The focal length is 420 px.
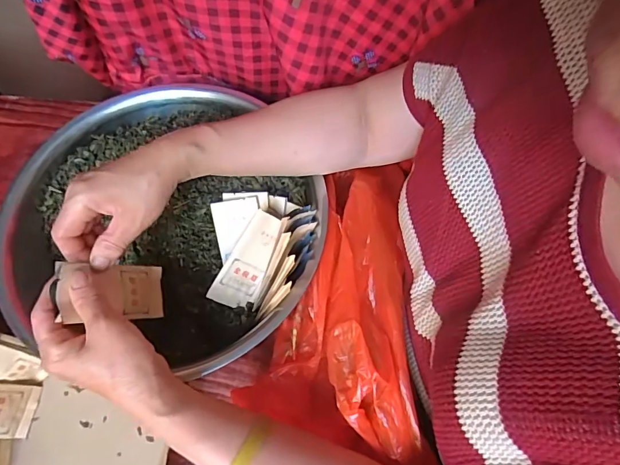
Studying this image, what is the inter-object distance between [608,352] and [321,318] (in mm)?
248

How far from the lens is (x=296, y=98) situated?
0.413 m

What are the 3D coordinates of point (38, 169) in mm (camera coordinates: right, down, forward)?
(-302, -70, 461)

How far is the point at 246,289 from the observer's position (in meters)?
0.456

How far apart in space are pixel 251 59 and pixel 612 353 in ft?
1.482

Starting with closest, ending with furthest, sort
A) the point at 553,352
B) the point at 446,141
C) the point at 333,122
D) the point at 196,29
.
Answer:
the point at 553,352 < the point at 446,141 < the point at 333,122 < the point at 196,29

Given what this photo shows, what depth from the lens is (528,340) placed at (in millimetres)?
244

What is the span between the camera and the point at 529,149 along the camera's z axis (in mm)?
269

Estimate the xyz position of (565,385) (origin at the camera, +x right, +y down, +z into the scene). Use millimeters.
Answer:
(131, 79, 213)

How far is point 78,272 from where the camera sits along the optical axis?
1.131ft

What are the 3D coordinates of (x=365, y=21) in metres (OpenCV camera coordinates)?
(0.055, -0.208, 0.410)

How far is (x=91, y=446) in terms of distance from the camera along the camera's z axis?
1.425 ft

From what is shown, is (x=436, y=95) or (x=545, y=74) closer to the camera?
(x=545, y=74)

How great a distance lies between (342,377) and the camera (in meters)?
0.348

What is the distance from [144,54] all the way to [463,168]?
399 millimetres

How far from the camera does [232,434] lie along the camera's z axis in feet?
1.035

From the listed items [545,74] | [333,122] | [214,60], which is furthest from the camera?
[214,60]

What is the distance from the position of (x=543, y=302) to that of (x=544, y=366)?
0.038m

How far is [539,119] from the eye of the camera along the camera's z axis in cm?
26.3

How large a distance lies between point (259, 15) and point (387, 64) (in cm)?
14.9

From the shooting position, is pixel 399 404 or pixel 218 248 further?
pixel 218 248

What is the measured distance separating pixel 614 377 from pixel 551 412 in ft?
0.112

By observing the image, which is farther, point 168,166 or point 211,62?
point 211,62
